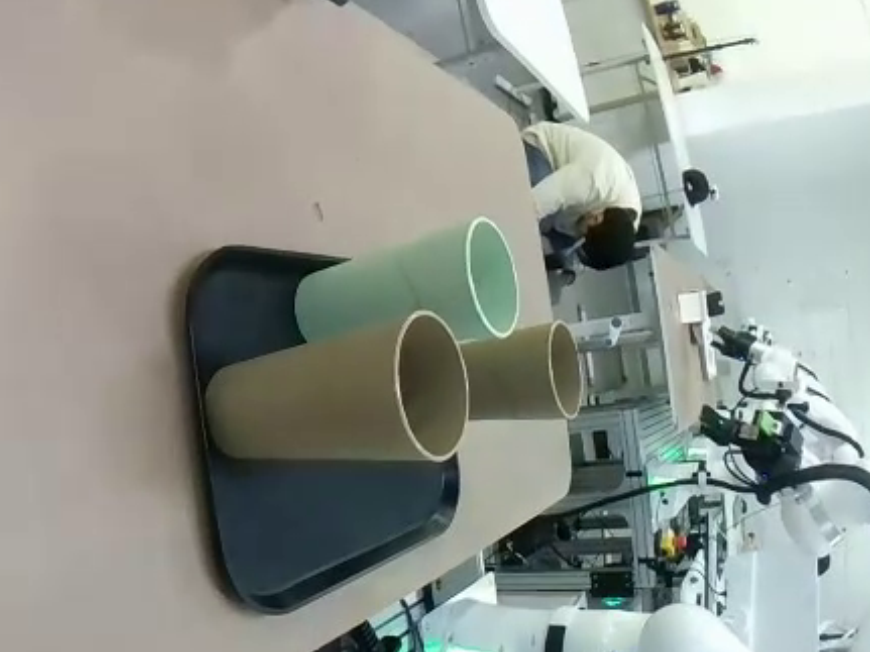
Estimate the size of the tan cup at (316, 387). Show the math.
Physical size ≈ 16.9 cm
Edges: (208, 387), (467, 387)
Apparent size = 467 − 208 = 259 px
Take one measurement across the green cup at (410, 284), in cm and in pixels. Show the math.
Physical size ≈ 16.8 cm
Edges: (298, 294), (515, 275)
Apparent size = √((515 − 298)² + (294 − 275)²) = 218 px
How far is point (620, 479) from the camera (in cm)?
237.2
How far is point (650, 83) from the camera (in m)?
3.51
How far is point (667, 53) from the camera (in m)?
3.63
